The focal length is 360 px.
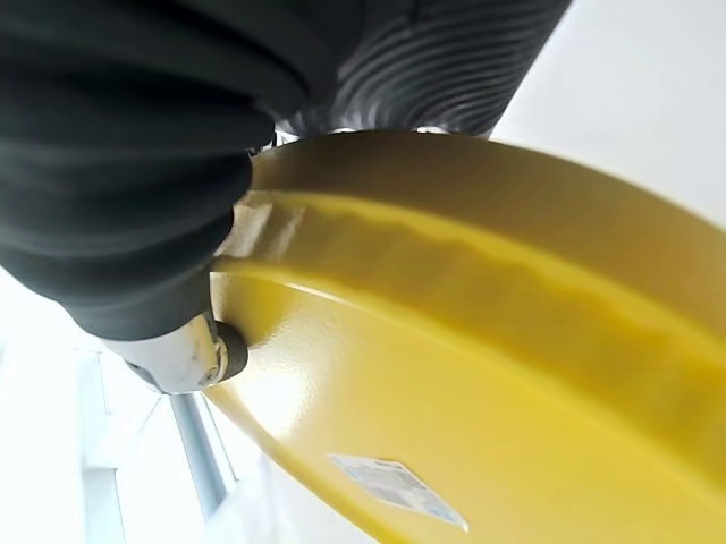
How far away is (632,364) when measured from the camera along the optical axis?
49mm

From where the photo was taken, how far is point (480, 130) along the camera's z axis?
0.316ft

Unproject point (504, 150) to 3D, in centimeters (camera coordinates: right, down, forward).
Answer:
(2.9, -2.6, 6.7)

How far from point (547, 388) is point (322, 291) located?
0.038 meters

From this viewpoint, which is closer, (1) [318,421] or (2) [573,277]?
(2) [573,277]

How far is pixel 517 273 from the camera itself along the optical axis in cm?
5.4

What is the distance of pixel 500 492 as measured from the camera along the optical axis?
0.425 feet

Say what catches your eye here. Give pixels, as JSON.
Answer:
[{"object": "plate", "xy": [478, 374]}]

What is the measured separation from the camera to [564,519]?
12.1cm

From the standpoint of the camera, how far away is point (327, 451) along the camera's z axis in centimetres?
18.3

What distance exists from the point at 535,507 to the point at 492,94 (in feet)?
0.428

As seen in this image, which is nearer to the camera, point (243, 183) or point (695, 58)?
point (243, 183)

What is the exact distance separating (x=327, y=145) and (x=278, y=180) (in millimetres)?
15

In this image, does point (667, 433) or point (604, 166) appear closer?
point (667, 433)

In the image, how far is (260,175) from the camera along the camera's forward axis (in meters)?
0.083

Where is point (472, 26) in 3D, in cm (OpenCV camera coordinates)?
(2.3, -4.7, 6.5)

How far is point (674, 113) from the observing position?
17.6 cm
